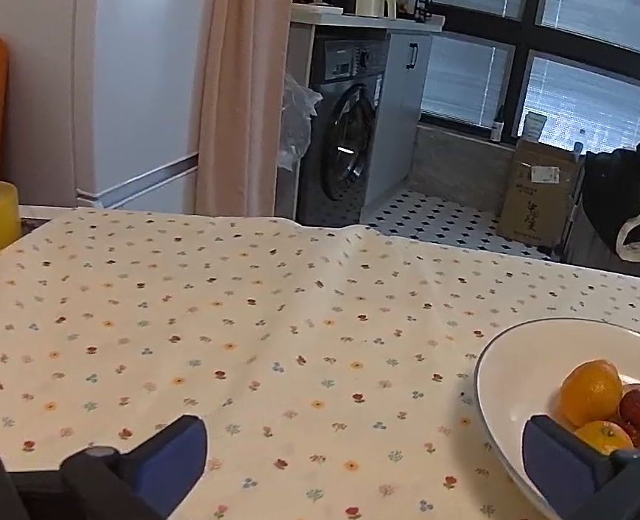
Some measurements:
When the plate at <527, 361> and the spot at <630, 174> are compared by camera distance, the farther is the spot at <630, 174>.
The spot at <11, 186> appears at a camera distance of 0.448 m.
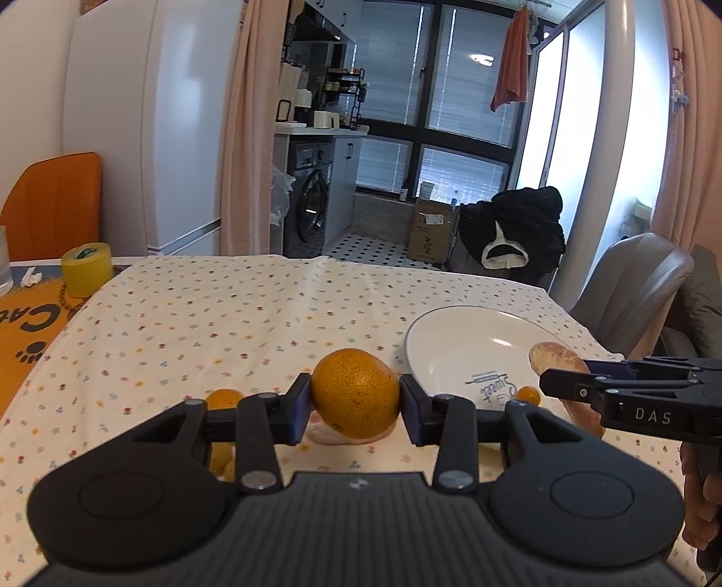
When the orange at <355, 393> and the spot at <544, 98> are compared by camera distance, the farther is the spot at <544, 98>.
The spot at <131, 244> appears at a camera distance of 0.828 m.
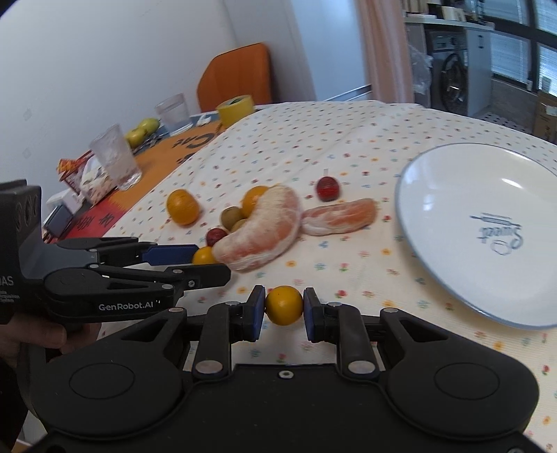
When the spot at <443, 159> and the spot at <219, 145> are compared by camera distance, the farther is the spot at <219, 145>.
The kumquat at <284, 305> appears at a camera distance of 0.124 m.
